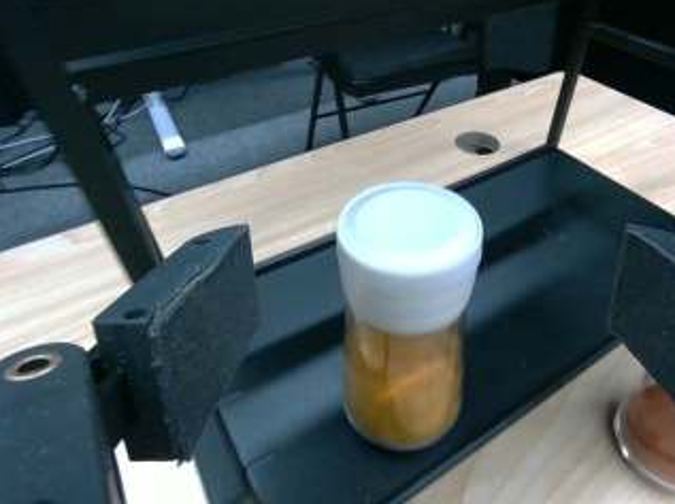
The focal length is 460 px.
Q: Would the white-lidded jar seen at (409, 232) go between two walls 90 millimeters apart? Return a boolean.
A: true
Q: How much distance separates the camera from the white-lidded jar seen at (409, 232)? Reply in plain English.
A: From the lens, the white-lidded jar seen at (409, 232) is about 7 inches away.
